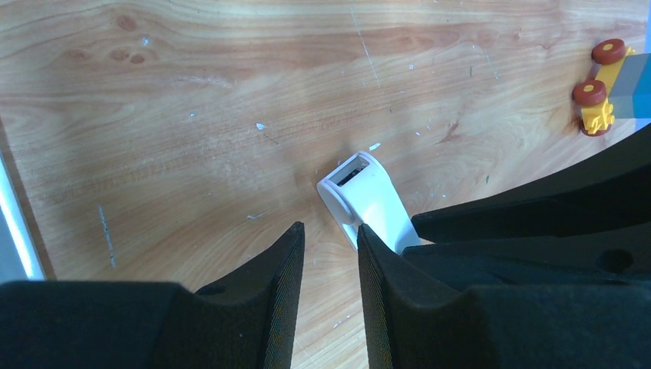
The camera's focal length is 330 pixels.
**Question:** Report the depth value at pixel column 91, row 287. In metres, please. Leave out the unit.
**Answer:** 0.034

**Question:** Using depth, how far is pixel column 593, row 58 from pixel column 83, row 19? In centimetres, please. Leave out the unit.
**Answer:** 47.4

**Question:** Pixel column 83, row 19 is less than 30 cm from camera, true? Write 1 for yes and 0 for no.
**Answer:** 1

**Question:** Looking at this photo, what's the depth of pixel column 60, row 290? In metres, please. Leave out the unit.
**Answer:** 0.034

